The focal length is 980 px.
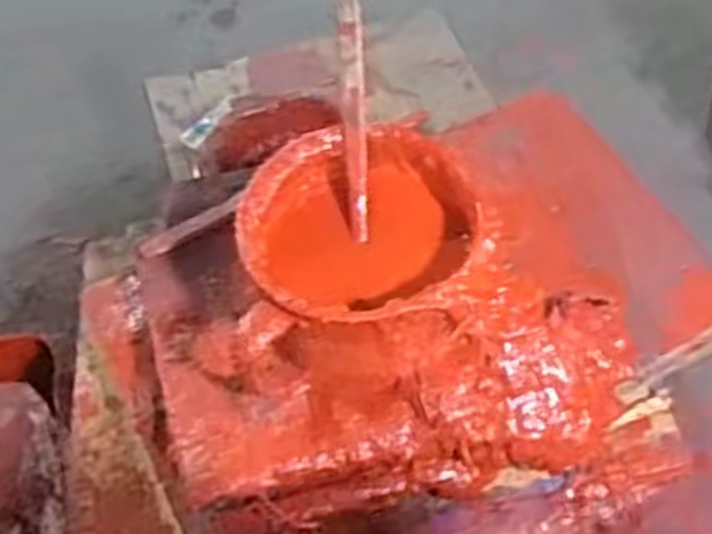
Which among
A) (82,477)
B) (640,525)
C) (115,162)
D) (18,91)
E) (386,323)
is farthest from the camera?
(18,91)

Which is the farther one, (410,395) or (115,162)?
(115,162)

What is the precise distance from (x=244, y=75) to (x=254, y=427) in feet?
2.661

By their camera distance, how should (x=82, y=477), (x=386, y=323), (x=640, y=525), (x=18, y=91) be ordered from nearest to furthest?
(x=386, y=323) < (x=82, y=477) < (x=640, y=525) < (x=18, y=91)

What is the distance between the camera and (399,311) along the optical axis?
0.539 metres

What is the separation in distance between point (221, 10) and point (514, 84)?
53.4 centimetres

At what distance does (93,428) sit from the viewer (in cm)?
72.7

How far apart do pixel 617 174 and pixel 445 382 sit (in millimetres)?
269

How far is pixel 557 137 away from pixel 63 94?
0.892 metres

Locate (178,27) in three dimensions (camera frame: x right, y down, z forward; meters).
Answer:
(-0.262, -0.359, 1.480)

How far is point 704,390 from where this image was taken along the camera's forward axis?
3.326 ft

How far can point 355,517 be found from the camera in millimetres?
612

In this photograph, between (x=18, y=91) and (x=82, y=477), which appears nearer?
(x=82, y=477)

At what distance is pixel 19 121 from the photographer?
4.675 feet

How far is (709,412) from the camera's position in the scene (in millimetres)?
994

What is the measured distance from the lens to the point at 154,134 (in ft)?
4.325

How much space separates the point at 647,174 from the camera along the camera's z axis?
114.4 centimetres

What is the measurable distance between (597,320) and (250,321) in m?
0.214

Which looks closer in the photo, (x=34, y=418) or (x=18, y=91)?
(x=34, y=418)

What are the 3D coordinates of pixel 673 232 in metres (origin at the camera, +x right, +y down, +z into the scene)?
(0.244, -0.026, 0.727)

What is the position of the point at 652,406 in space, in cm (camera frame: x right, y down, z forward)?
(20.8, 9.8, 67.1)

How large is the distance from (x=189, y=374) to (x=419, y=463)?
0.157 meters

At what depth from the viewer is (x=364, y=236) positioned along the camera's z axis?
2.015ft
